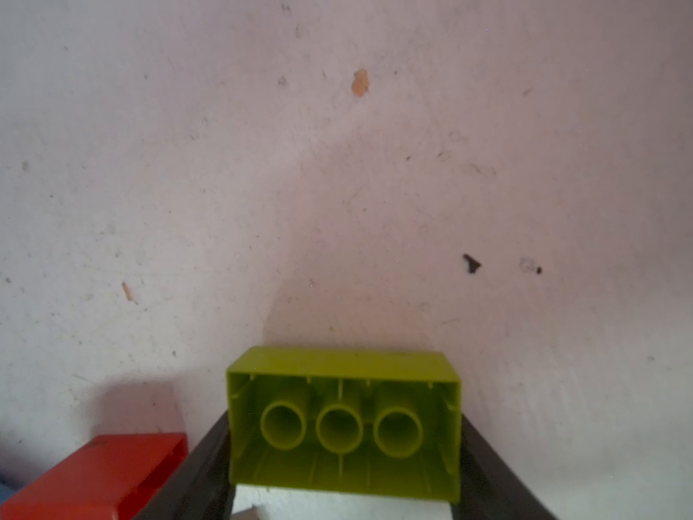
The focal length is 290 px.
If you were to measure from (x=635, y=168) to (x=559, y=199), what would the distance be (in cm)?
2.2

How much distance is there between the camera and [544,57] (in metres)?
0.091

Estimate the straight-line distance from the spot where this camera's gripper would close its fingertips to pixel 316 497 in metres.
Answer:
0.034

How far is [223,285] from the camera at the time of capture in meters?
0.103

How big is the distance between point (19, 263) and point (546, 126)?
19.4 centimetres

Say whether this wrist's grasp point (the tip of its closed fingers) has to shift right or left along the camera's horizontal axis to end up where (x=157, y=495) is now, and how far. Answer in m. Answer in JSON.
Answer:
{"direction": "left", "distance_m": 0.035}

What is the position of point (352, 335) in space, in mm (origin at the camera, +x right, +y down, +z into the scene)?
(2, 24, 101)

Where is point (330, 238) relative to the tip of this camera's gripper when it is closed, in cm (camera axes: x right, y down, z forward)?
(-0.1, -5.7, 0.5)

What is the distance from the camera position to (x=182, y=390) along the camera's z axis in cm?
10.7

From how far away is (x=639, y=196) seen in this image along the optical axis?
0.298 ft

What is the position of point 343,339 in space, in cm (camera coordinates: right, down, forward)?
(-0.2, 2.6, 10.2)

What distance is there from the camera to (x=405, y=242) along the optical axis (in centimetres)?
9.8

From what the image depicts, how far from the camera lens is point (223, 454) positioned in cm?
7.6

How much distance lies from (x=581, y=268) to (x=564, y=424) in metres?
0.048

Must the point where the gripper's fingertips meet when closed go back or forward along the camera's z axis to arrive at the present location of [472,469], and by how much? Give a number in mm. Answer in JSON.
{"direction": "back", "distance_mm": 22}

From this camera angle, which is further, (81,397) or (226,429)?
(81,397)

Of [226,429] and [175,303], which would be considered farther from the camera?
[175,303]

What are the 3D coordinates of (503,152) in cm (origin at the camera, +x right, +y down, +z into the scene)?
(4.9, -3.2, 9.3)

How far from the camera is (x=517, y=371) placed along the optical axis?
97 mm

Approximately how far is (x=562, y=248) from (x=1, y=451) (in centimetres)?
22.6

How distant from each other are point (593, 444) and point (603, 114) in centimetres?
9.6

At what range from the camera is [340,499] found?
106 millimetres

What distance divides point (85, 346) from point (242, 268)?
0.229 feet

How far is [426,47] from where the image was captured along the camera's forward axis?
93 millimetres
